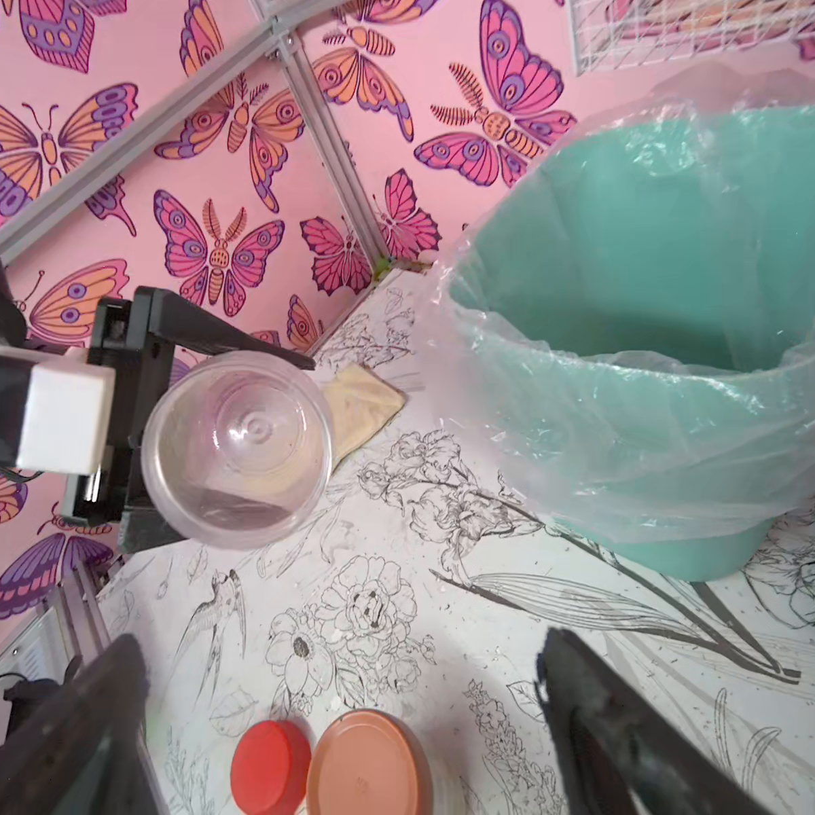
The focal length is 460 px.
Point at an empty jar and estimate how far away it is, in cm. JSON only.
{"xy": [242, 451], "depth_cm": 17.6}
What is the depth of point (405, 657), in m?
0.44
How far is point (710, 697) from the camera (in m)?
0.33
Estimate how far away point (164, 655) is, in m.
0.56
